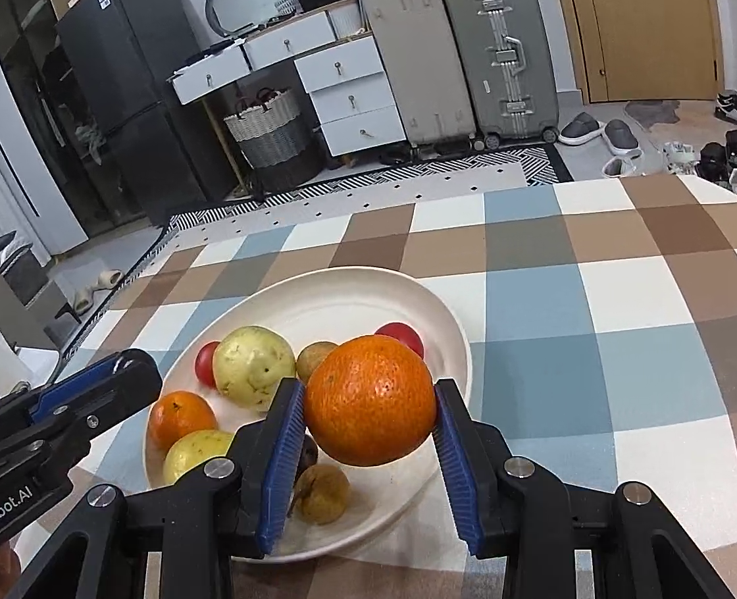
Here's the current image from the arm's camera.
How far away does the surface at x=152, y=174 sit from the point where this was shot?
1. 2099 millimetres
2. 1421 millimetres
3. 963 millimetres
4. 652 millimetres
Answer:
1
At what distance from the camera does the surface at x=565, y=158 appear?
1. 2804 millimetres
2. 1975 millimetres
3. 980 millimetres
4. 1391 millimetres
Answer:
4
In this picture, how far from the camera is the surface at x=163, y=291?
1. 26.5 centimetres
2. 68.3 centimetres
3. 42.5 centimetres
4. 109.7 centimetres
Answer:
3
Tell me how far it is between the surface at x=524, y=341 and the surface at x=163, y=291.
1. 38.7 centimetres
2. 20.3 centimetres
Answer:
1
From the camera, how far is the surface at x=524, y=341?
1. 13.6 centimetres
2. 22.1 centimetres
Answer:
2
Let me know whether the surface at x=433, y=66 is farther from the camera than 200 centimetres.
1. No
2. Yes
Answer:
1
